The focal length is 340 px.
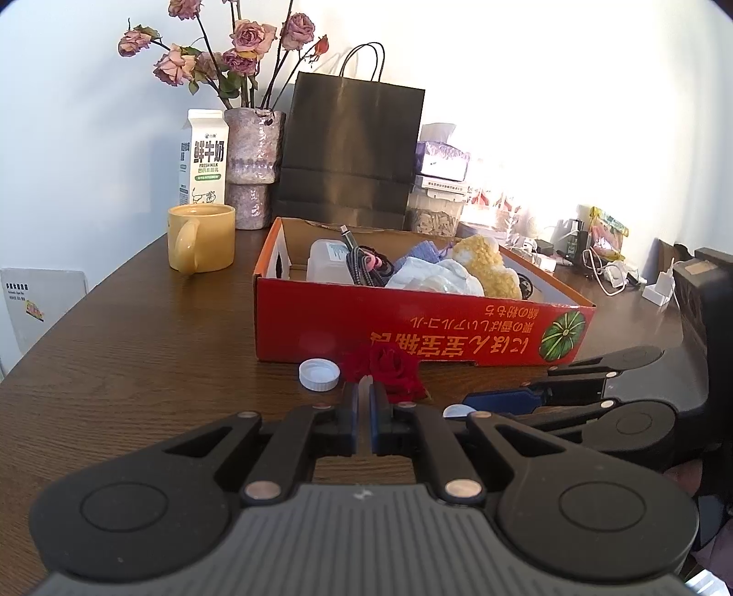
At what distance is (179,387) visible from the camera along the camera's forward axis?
218 mm

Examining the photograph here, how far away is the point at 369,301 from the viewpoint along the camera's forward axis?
0.820ft

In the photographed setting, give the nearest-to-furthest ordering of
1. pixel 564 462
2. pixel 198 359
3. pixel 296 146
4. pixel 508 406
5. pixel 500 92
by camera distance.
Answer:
1. pixel 564 462
2. pixel 508 406
3. pixel 198 359
4. pixel 296 146
5. pixel 500 92

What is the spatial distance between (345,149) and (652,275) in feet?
4.164

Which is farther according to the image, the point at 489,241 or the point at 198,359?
the point at 489,241

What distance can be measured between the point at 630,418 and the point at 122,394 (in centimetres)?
30.6

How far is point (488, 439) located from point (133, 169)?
2.897ft

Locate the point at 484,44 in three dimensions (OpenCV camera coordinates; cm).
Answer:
(29.8, -65.0, 62.9)

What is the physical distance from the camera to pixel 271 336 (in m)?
0.253

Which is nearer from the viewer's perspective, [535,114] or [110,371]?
[110,371]

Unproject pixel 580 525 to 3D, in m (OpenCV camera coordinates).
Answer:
(0.038, 0.038, 0.042)

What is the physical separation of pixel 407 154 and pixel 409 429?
2.066ft

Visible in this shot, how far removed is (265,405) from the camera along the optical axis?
22.1 centimetres

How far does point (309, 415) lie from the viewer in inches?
3.59

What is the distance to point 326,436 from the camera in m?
0.088

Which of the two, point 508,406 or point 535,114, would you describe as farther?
point 535,114

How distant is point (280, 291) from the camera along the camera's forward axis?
0.236 m

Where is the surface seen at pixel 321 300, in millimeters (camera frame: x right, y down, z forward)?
(-30, -4, 243)

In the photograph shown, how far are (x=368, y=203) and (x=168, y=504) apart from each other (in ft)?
2.162

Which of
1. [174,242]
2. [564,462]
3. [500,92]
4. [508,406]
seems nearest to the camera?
[564,462]

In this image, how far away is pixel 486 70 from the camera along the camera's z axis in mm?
661

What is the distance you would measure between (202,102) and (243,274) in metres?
0.494

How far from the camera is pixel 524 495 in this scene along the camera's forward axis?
53 millimetres
